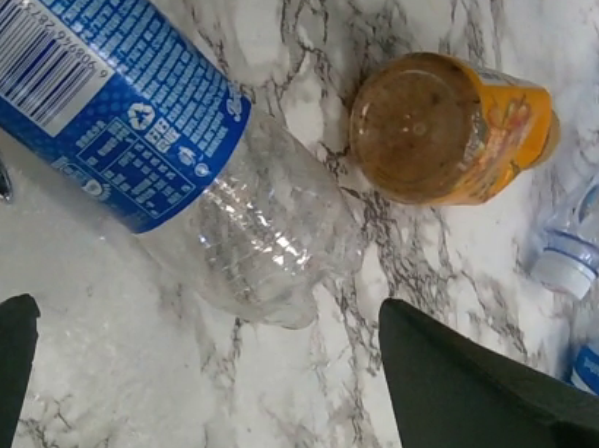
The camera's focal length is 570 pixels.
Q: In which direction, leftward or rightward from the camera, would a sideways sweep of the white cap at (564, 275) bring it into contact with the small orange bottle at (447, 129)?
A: Leftward.
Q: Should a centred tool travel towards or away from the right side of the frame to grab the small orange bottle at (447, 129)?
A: Towards.
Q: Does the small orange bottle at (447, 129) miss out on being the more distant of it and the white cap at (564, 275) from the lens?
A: Yes.
